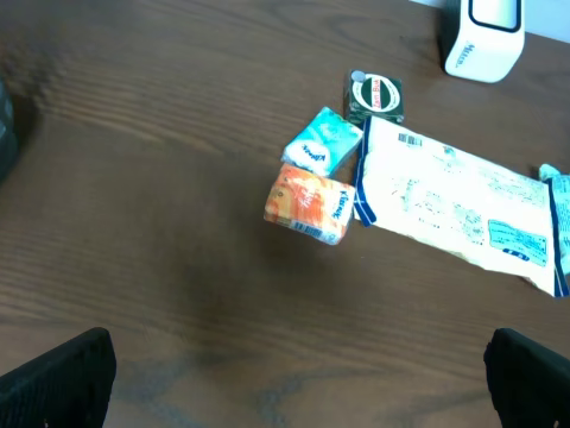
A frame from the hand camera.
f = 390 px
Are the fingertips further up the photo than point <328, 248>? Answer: No
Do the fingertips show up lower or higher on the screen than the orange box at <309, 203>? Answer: Lower
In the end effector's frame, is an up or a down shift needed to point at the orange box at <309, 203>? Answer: Down
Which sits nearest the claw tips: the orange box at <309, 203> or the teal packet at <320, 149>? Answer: The orange box
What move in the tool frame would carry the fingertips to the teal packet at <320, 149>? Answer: Right by 2.1 cm; down by 3.5 cm; forward by 28.9 cm
